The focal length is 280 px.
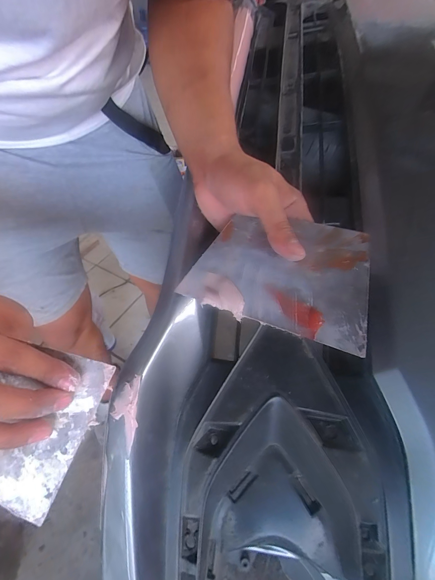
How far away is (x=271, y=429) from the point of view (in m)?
0.233

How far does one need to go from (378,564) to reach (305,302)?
0.714ft

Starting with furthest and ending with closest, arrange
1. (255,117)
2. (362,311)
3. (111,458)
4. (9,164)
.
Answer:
(255,117), (9,164), (111,458), (362,311)

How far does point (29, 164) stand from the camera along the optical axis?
1.216ft

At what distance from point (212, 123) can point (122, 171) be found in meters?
0.230

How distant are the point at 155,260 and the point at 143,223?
88mm

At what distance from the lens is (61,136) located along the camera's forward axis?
14.60 inches

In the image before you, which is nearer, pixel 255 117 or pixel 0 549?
pixel 255 117

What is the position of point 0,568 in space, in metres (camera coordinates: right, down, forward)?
(-0.505, 0.649, 0.660)

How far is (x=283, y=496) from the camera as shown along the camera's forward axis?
241 mm

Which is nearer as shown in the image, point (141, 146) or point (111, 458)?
point (111, 458)

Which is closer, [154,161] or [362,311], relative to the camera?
[362,311]

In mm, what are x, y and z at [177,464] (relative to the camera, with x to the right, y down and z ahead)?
(-35, 153, 248)

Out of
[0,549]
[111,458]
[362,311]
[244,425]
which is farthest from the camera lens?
[0,549]

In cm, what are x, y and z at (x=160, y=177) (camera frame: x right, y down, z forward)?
(-9.5, -18.6, 46.8)

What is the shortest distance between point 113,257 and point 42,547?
3.560 feet

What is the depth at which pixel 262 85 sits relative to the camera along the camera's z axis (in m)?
0.448

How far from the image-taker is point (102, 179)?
1.383 feet

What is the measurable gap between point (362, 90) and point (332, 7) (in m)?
0.436

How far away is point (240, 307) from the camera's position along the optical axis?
0.212m

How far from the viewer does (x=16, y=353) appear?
180 mm

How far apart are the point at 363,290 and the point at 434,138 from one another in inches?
8.94

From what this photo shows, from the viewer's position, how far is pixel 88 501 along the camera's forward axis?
0.813m
